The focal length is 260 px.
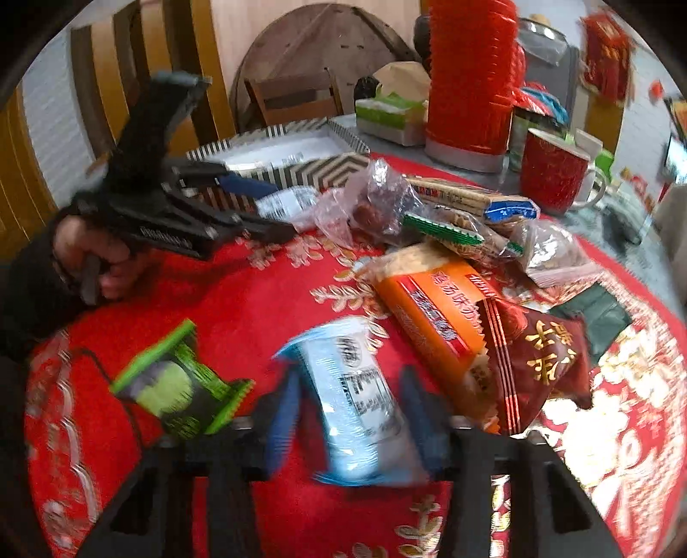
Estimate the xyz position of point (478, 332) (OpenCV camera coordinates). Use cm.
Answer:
(6.6, 1.4, 11.9)

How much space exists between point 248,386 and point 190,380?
0.03 meters

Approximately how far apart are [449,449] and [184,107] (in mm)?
217

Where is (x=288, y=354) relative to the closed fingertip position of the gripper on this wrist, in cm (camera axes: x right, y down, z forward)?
(-3.0, -1.1, 0.2)

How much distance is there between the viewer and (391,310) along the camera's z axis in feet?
0.50

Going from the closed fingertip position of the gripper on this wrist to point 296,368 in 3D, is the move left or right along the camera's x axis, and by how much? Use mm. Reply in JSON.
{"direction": "left", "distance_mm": 23}

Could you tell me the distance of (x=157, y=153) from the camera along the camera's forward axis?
108 millimetres

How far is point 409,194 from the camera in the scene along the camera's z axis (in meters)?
0.18

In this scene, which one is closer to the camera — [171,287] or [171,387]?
[171,387]

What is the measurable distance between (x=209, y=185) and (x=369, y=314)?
0.18 meters

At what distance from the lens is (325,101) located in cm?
83.4

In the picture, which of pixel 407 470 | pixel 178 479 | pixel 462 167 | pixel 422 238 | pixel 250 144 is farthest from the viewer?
pixel 250 144

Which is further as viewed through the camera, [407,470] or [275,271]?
[275,271]

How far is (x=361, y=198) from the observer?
178 mm

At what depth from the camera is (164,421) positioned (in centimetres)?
9.1

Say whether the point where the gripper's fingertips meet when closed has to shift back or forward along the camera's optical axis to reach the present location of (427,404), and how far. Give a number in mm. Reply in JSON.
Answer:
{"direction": "back", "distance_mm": 42}

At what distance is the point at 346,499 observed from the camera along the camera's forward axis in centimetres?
9.3

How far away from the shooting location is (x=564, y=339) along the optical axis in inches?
3.21

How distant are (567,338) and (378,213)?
14.1cm

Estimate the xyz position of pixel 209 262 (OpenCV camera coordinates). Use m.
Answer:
(-0.115, -0.036, 0.201)

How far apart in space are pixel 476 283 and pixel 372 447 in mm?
106

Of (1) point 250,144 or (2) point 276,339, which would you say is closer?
(2) point 276,339

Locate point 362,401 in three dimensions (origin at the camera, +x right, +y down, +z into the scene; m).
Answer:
(0.007, 0.039, 0.102)

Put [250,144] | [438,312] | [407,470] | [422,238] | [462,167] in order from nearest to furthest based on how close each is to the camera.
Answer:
1. [407,470]
2. [438,312]
3. [422,238]
4. [462,167]
5. [250,144]

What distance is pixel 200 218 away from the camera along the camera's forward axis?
13.9cm

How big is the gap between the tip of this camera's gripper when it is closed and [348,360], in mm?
22

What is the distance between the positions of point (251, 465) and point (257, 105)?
984 millimetres
